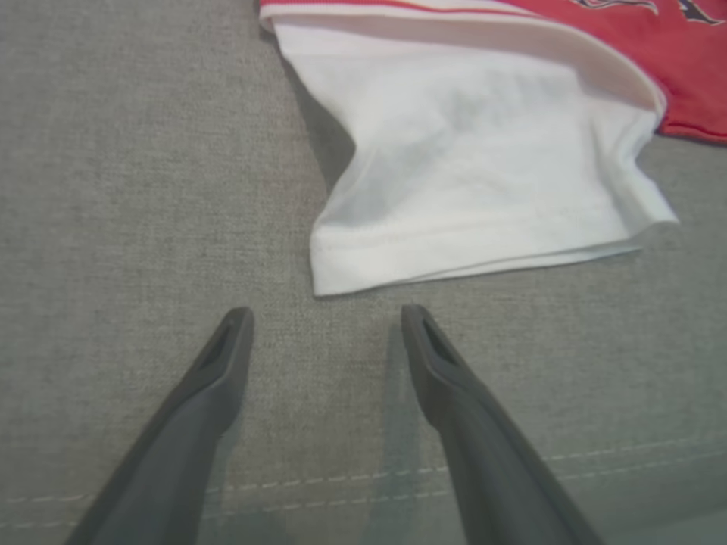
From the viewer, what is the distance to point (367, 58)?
12.5 centimetres

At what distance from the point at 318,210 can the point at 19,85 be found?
0.10m

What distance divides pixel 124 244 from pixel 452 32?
0.425ft

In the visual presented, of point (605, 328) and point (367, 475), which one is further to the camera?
point (605, 328)

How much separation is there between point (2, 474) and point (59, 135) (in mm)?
90

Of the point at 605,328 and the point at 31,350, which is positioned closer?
the point at 31,350

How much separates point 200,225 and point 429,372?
73 millimetres

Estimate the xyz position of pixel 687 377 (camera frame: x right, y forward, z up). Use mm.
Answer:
(108, 127, -35)

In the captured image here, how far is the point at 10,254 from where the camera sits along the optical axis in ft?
0.28

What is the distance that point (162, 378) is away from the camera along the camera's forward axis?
88mm

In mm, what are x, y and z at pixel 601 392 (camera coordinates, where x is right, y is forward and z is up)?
(73, 118, -37)

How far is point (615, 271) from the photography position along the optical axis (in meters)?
0.13

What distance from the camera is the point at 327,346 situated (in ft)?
0.33

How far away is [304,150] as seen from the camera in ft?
0.39

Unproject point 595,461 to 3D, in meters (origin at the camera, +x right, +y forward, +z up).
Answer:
(0.068, 0.111, -0.056)

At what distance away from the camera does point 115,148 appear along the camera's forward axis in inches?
4.09

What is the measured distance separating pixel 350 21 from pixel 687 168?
151 mm

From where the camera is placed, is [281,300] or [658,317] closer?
[281,300]

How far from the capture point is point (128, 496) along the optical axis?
0.05 m

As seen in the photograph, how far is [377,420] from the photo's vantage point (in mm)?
98

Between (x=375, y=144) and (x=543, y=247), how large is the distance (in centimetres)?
6.6
